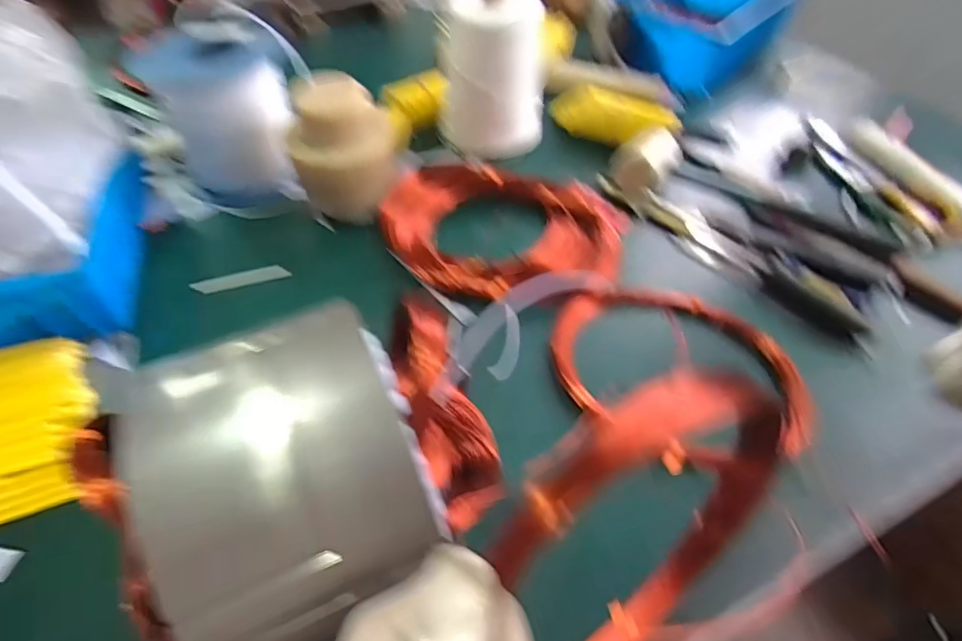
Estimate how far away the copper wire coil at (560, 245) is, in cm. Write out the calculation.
Opposite edges: (378, 214), (621, 258)
Physical size: about 25.4 cm
Size in pixels = sqrt((621 - 378)^2 + (258 - 214)^2) = 247 px
Focal length: about 510 px
Distance = focal length * physical size / size in pixels = 510 * 25.4 / 247 = 52.4 cm
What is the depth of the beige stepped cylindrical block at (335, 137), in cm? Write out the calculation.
Opposite edges: (340, 71), (340, 221)
Physical size: about 15.6 cm
Size in pixels = 221 - 71 = 150 px
Distance = focal length * physical size / size in pixels = 510 * 15.6 / 150 = 53.0 cm
